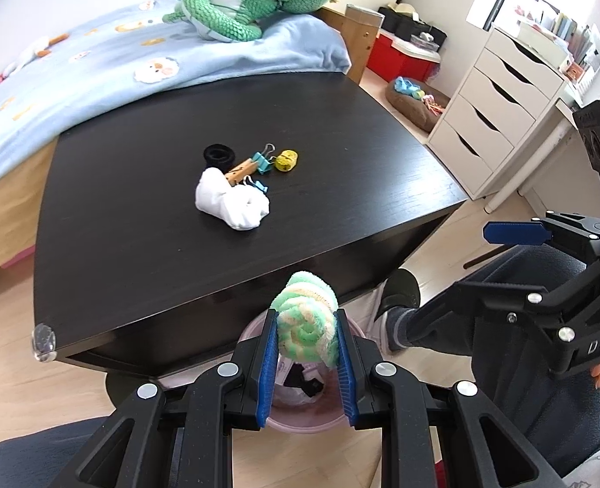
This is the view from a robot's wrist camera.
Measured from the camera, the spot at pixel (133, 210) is 9.9 in away.
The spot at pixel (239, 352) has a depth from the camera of 3.6 in.
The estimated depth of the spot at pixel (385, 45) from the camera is 48.7 in.
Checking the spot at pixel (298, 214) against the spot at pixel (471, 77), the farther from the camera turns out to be the spot at pixel (471, 77).
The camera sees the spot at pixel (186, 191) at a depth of 10.8 in.
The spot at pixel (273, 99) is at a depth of 15.6 in.
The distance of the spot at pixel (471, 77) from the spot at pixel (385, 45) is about 30.1 in.
